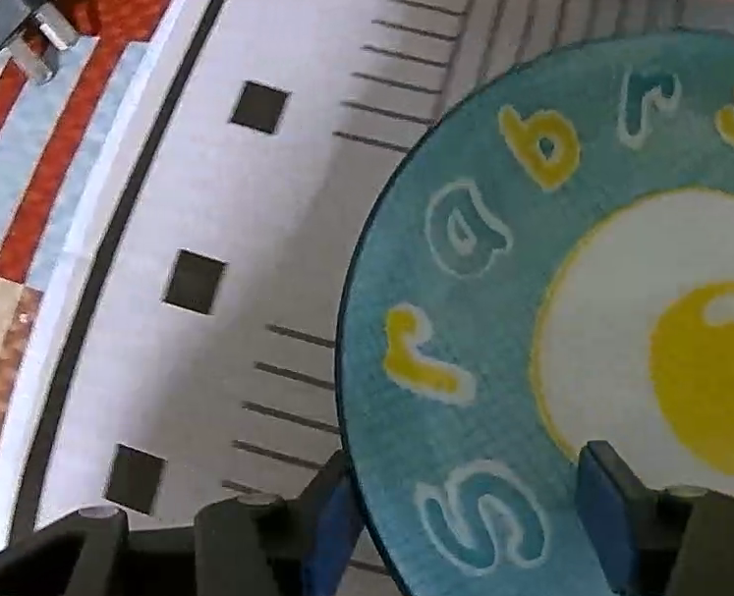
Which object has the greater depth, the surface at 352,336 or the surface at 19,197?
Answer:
The surface at 19,197
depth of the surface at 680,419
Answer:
0.163 metres
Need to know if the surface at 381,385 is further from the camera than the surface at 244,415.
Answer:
No
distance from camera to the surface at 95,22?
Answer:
0.233 metres
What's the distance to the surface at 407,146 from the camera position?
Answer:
0.211 metres
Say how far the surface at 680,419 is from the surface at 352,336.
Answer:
0.081 metres
